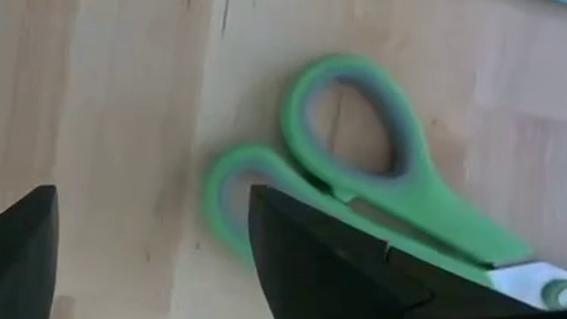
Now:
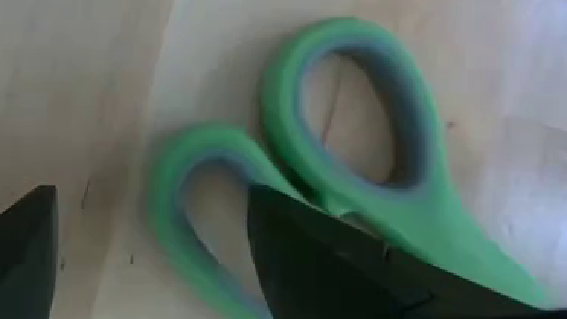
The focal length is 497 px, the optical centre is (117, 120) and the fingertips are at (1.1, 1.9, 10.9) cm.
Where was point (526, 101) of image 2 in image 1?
[498, 95]
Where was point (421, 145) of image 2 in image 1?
[406, 144]
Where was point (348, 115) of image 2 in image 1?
[350, 123]
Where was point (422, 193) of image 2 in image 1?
[412, 179]
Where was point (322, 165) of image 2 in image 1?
[330, 166]
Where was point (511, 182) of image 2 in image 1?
[492, 161]
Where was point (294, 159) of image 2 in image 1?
[308, 163]
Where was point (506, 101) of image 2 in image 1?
[480, 97]
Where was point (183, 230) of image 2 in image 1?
[233, 224]
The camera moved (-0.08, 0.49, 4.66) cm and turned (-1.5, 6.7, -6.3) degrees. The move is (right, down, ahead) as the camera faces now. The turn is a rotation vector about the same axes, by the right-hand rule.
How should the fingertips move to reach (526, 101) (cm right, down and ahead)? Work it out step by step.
Match in image 1: (498, 95)
Lens distortion: small
Without the rotation = (498, 95) rotated by (1.5, -6.7, 6.3) degrees = (414, 120)
Shift in x = 414 - 526 = -112 px
Pixels from centre = 414 - 117 = 297 px
Depth = (focal length * move right - pixels from centre * move ahead) / shift = (497 * (-0.08) - 297 * 4.66) / (-112) = (-39.76 - 1384.02) / (-112) = -1423.78 / (-112) = 12.7 cm
Right of the camera = (x - centre x) * depth / focal length = (526 - 117) * 12.7 / 497 = 10.5 cm
Down from the camera = (y - centre y) * depth / focal length = (101 - 120) * 12.7 / 497 = -0.5 cm
From the fingertips = (right, down, depth) - fingertips = (10.5, -0.5, 12.7) - (1.1, 1.9, 10.9) = (9.4, -2.4, 1.8) cm
Between the fingers? no
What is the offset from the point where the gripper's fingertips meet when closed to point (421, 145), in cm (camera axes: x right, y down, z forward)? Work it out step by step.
Match in image 1: (406, 144)
Lens distortion: small
Without the rotation = (406, 144) rotated by (1.5, -6.7, 6.3) degrees = (329, 157)
Shift in x = 329 - 421 = -92 px
Pixels from centre = 329 - 117 = 212 px
Depth = (focal length * move right - pixels from centre * move ahead) / shift = (497 * (-0.08) - 212 * 4.66) / (-92) = (-39.76 - 987.92) / (-92) = -1027.68 / (-92) = 11.2 cm
Right of the camera = (x - centre x) * depth / focal length = (421 - 117) * 11.2 / 497 = 6.9 cm
Down from the camera = (y - centre y) * depth / focal length = (145 - 120) * 11.2 / 497 = 0.6 cm
From the fingertips = (right, down, depth) - fingertips = (6.9, 0.6, 11.2) - (1.1, 1.9, 10.9) = (5.8, -1.3, 0.3) cm
Between the fingers? no
